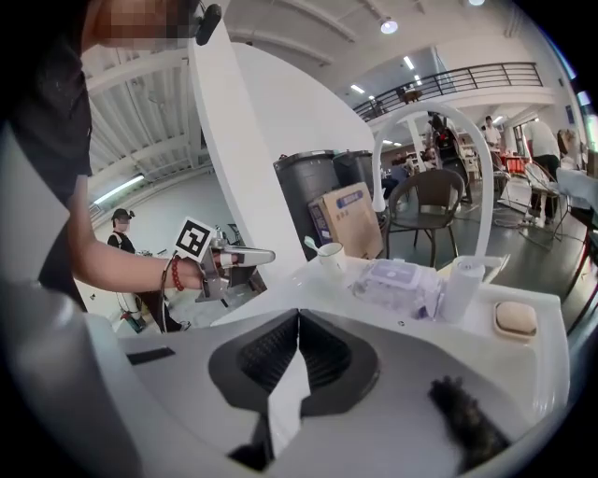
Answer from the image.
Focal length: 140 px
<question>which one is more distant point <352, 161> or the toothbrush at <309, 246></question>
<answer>point <352, 161></answer>
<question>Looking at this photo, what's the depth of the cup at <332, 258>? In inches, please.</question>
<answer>14.6</answer>
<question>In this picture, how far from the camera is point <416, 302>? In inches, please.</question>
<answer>7.5</answer>
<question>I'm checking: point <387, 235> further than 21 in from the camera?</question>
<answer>Yes</answer>
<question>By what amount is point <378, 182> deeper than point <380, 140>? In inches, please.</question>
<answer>2.2</answer>
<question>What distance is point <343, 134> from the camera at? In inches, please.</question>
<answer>94.2</answer>
